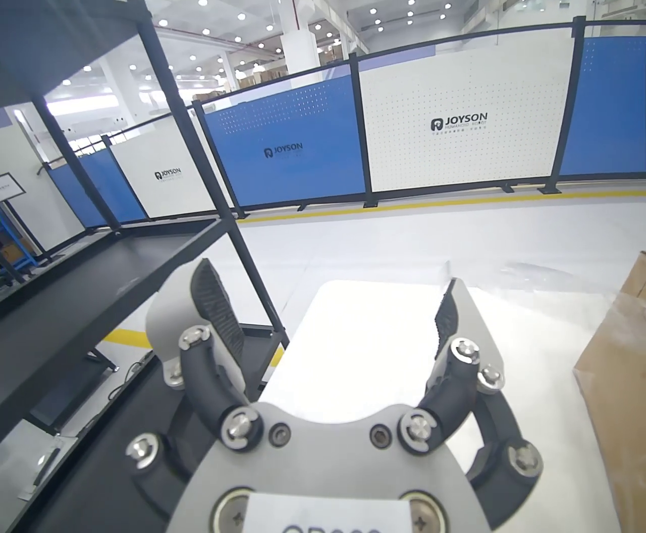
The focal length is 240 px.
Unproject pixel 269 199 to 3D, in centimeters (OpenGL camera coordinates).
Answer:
(-63.5, 73.7, -258.5)

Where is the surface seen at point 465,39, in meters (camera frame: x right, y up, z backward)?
(0.918, 1.549, -1.501)

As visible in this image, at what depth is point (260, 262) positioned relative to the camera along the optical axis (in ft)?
6.037

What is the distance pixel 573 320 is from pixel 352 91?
2.128m

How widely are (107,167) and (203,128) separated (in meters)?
1.169

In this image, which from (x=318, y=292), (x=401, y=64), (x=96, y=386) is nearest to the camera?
(x=318, y=292)

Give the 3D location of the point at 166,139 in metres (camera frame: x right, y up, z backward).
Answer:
(-1.482, 1.171, -2.115)

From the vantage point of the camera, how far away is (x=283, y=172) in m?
2.372

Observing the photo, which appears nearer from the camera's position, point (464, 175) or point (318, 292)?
point (318, 292)

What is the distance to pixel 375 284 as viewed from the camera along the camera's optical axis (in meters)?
0.445

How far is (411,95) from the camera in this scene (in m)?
1.778

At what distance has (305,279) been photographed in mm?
1555

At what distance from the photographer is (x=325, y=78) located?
6.059 feet

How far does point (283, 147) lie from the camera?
87.31 inches

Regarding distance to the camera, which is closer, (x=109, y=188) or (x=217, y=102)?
(x=217, y=102)

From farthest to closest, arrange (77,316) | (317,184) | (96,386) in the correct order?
1. (317,184)
2. (96,386)
3. (77,316)

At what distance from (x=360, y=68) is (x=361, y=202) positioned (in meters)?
1.086

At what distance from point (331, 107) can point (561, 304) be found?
2.144 metres

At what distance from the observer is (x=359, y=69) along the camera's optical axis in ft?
5.781

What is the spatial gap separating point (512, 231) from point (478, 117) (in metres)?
0.917

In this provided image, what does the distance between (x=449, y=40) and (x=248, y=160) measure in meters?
1.888

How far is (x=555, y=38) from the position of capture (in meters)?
1.333

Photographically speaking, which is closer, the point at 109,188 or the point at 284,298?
the point at 284,298
